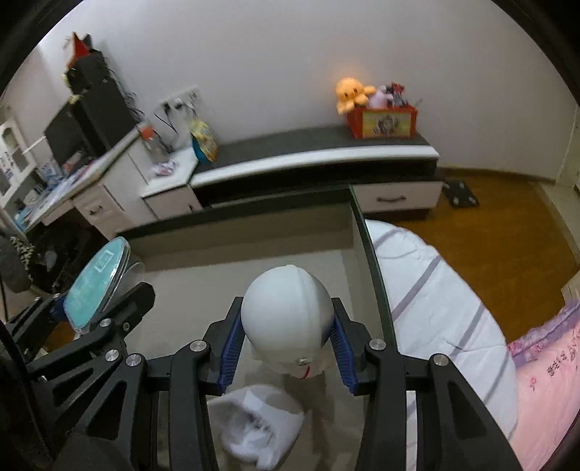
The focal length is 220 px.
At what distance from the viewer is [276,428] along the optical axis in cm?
8.9

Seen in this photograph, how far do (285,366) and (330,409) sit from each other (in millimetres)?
71

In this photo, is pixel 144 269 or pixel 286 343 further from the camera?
pixel 144 269

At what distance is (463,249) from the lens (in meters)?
0.88

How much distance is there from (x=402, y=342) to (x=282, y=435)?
0.11 meters

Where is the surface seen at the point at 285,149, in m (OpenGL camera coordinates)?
(-0.006, 0.458, -0.957)

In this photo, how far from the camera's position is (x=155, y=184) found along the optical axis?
954mm

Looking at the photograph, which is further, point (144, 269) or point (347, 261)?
point (144, 269)

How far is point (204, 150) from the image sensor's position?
97.6 centimetres

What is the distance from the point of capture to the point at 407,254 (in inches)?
7.42

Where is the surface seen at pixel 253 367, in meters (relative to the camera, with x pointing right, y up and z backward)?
(-0.026, -0.092, -0.154)

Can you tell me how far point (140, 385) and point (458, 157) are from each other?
174.9 centimetres

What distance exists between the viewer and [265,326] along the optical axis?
0.289ft

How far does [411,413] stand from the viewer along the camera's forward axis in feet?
0.35

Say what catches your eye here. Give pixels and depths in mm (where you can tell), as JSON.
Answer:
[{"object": "striped white sheet", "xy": [435, 289], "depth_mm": 161}, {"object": "teal case", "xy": [95, 279]}, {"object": "box", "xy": [362, 231], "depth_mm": 153}]

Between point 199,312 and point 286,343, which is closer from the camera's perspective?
point 286,343

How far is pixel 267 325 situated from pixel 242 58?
114.5 cm

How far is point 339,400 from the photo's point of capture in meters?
0.13
